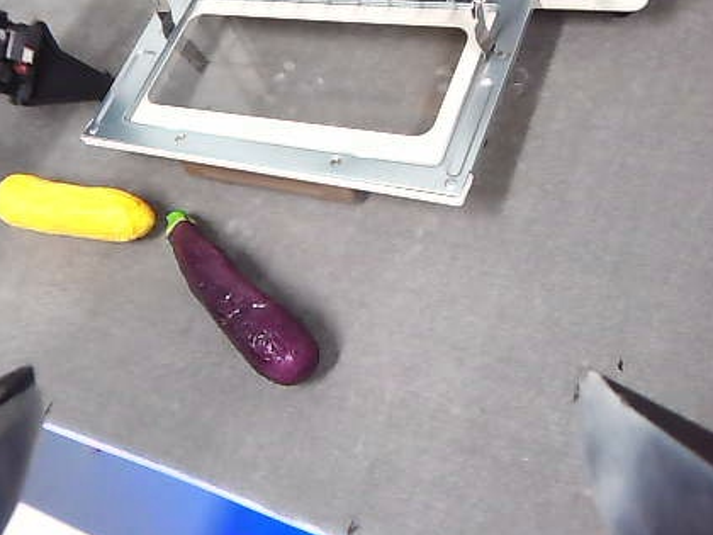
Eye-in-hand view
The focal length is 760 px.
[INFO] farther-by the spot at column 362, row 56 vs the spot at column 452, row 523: 16.6 centimetres
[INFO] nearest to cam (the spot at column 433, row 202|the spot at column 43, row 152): the spot at column 433, row 202
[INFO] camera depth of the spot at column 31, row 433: 12.3 centimetres
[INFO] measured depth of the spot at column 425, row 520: 39.6 centimetres
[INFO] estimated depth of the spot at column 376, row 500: 40.7 centimetres
